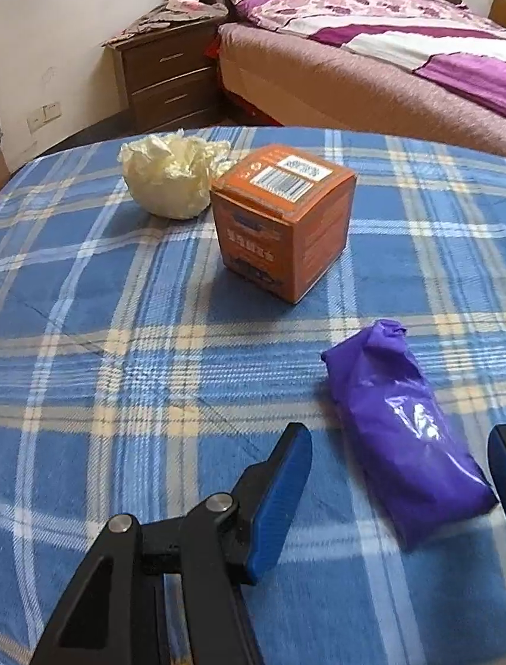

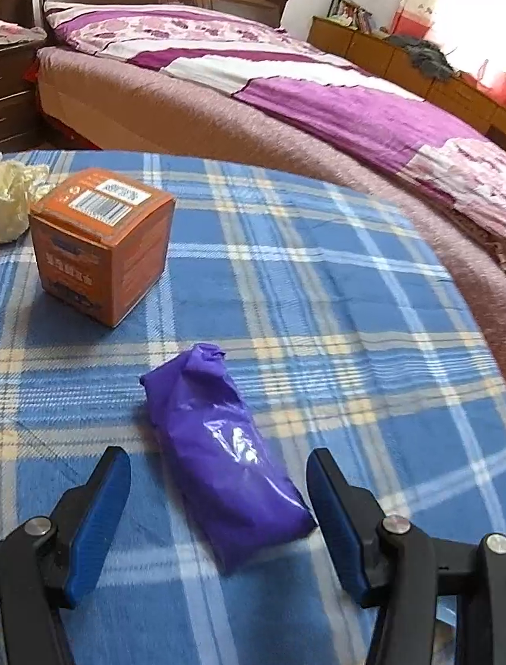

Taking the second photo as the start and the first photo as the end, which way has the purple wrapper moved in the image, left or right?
right
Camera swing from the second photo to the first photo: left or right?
left
